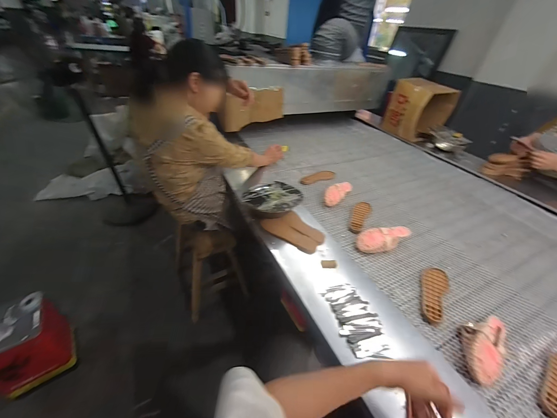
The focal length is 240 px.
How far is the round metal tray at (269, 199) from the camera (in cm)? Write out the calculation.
Opposite edges: (246, 206), (302, 193)
Actual span ≈ 22.8 cm
Span in the image = √((302 - 246)² + (206 - 193)²) = 57 px
Distance from the camera = focal length · actual span / span in the image = 240 · 22.8 / 57 = 96.0 cm
